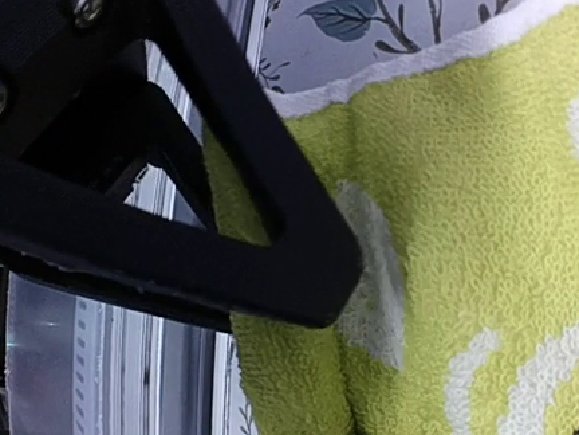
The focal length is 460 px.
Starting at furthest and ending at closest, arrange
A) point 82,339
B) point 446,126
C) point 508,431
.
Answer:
point 82,339
point 446,126
point 508,431

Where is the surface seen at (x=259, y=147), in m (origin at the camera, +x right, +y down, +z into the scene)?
(-0.005, -0.011, 0.071)

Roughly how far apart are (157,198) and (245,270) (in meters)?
0.139

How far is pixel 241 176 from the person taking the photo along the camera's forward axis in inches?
2.95

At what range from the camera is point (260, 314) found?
0.068 m

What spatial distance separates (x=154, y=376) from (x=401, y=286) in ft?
0.423

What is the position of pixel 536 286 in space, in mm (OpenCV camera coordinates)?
(41, 11, 68)

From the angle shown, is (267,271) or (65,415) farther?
(65,415)

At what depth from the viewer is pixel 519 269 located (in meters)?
0.071

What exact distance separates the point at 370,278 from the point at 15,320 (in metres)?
0.546

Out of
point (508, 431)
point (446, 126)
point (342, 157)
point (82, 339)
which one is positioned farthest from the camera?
point (82, 339)

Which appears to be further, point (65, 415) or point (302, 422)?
point (65, 415)

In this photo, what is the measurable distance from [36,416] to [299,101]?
40.2cm

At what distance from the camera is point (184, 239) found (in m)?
0.064

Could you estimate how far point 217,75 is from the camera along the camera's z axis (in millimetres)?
69

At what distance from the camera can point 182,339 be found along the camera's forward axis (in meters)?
0.181

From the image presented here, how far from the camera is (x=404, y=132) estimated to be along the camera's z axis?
0.094 metres

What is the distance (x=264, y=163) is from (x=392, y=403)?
53 millimetres

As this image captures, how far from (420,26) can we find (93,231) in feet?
0.289

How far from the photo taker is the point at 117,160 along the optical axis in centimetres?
11.5

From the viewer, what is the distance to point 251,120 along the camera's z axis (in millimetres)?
71

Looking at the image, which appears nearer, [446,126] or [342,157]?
[446,126]

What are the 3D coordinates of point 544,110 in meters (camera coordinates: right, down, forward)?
(0.047, -0.020, 0.073)
